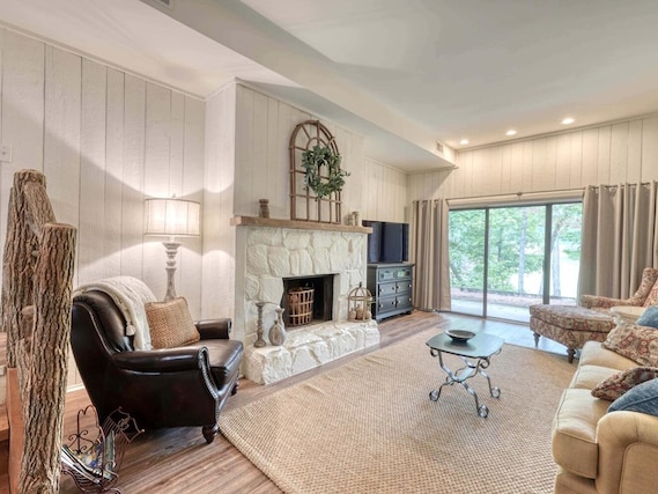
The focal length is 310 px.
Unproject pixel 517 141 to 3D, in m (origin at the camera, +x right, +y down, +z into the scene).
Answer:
(2.97, -1.66, 4.95)

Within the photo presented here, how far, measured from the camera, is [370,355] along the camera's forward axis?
3372 mm

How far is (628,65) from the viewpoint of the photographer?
9.60ft

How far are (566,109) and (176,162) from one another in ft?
14.9

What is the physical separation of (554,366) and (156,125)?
4.55 m

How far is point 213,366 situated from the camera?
6.17ft

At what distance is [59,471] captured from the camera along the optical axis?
1.05m

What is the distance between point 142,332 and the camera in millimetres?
1918

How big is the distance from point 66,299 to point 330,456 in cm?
155

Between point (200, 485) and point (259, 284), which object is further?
point (259, 284)

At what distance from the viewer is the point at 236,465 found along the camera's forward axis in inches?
66.5

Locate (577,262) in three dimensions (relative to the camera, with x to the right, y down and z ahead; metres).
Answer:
(3.60, 0.22, 4.58)

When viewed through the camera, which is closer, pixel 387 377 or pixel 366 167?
pixel 387 377

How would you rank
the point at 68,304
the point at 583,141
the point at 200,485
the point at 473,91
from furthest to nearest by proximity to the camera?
the point at 583,141 → the point at 473,91 → the point at 200,485 → the point at 68,304

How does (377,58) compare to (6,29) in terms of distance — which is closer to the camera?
(6,29)

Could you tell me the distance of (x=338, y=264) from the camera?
373 cm

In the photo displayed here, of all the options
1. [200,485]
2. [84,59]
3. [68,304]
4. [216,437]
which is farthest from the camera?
[84,59]

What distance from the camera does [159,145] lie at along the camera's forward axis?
2.76 m

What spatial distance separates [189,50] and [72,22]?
71 centimetres

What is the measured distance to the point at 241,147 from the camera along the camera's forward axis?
277cm

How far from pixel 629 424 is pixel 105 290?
261 centimetres

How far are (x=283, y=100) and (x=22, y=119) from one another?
2052 millimetres

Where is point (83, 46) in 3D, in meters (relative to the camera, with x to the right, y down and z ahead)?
(-1.83, -1.49, 2.24)
